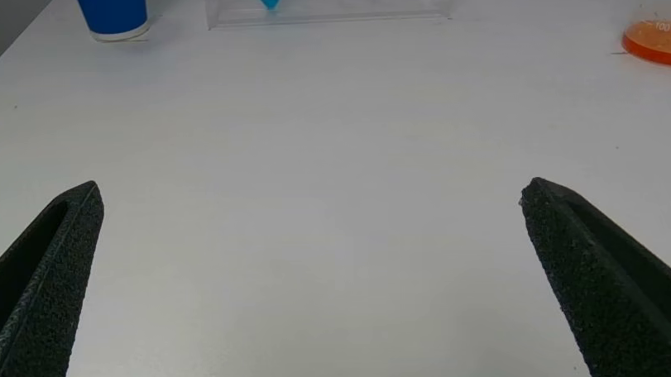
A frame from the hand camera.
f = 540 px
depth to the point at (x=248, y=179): 13 inches
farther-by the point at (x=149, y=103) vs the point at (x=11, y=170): 3 inches
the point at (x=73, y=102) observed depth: 16 inches
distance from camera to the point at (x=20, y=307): 3 inches
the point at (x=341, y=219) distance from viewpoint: 12 inches
